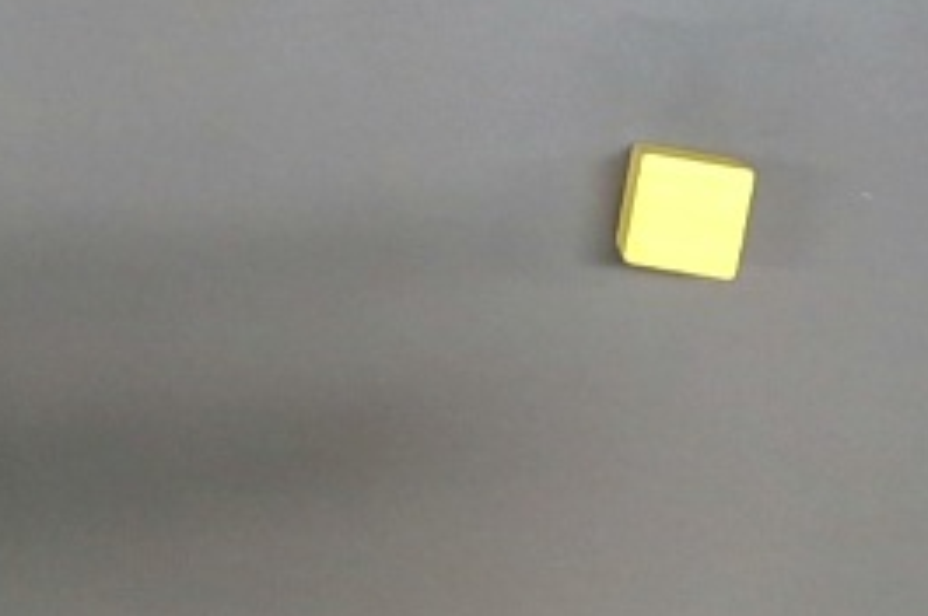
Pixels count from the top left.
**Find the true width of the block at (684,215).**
Probably around 56 millimeters.

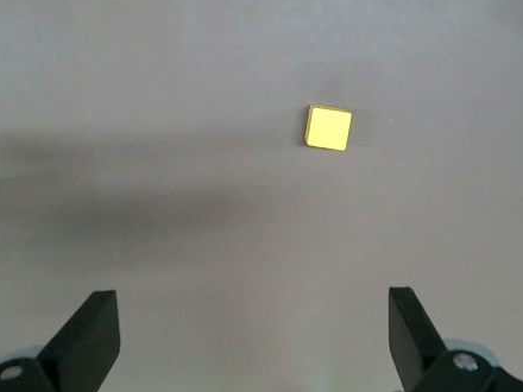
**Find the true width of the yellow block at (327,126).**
Probably around 56 millimeters.

